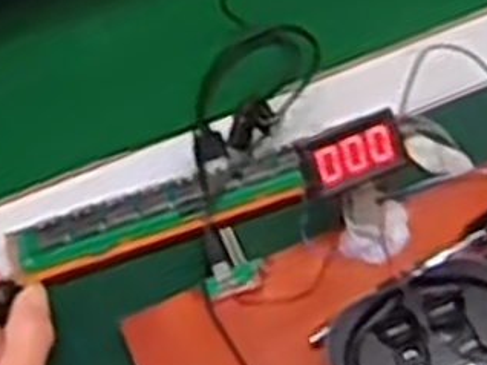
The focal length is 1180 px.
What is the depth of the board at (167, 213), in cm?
57.6
